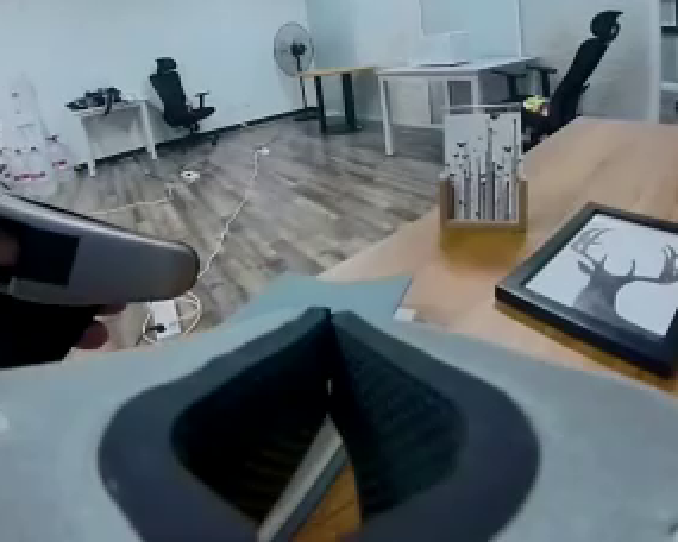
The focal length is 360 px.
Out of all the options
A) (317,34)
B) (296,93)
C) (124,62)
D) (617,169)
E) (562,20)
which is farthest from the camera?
(296,93)

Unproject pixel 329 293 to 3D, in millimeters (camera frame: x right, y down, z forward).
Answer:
(-9, 21, 349)

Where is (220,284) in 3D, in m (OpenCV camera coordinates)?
(-0.572, 0.081, 1.755)

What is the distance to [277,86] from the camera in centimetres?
472.1

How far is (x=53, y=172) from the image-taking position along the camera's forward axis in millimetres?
3284

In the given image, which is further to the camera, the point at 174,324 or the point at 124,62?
the point at 124,62

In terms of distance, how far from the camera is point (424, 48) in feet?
8.26

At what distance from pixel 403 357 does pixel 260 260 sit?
73.38 inches

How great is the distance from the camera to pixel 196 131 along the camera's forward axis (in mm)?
4382

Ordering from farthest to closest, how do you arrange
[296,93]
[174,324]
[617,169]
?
[296,93]
[174,324]
[617,169]

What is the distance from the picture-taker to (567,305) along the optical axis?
0.941ft

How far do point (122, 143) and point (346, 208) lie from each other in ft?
11.29

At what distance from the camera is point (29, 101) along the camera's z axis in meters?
3.04

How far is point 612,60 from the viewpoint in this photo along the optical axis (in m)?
2.06

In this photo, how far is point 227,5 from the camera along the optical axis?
3.83 m

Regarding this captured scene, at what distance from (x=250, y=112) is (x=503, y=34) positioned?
3.54 m

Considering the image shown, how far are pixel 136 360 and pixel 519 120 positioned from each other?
1.384ft

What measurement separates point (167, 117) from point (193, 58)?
0.92 meters

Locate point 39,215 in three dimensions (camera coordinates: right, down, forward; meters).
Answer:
(-0.109, -0.012, 0.109)

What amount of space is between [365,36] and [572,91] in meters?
2.90

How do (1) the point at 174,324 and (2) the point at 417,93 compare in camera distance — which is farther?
(2) the point at 417,93

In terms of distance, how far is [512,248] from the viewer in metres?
0.38
